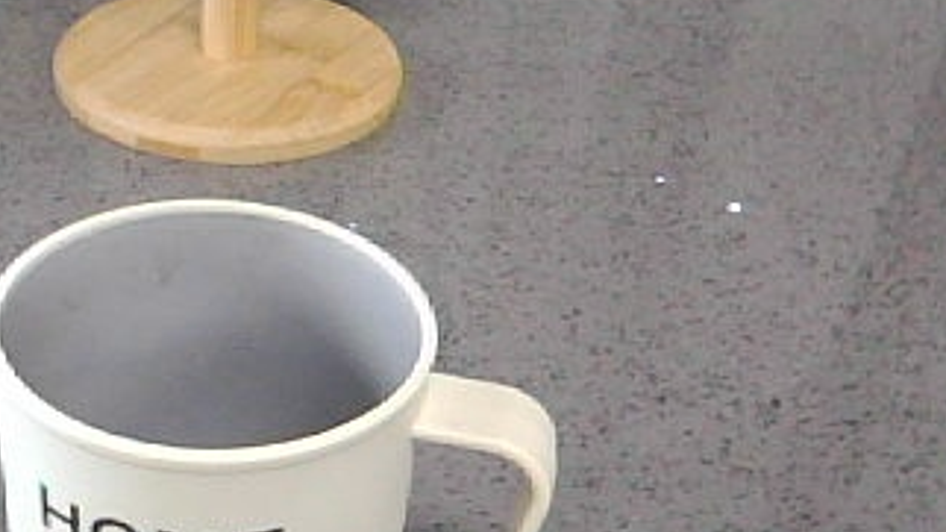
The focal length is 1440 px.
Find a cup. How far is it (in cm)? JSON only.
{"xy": [218, 389], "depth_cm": 32.2}
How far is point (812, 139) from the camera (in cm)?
54.3
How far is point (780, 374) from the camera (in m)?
0.424
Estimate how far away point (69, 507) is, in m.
0.251
